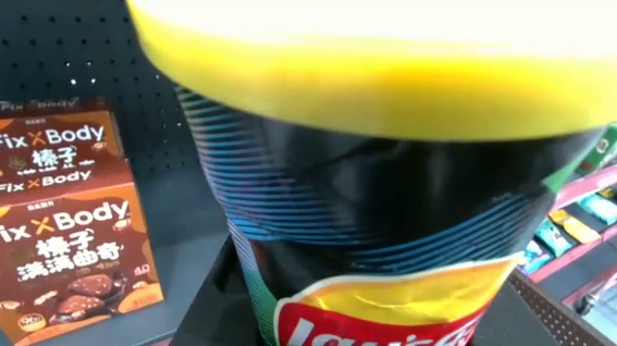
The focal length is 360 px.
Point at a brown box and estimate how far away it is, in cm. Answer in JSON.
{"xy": [65, 271], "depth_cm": 31.3}
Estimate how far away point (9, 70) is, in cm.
39.9
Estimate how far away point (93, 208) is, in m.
0.290
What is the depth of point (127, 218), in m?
0.311
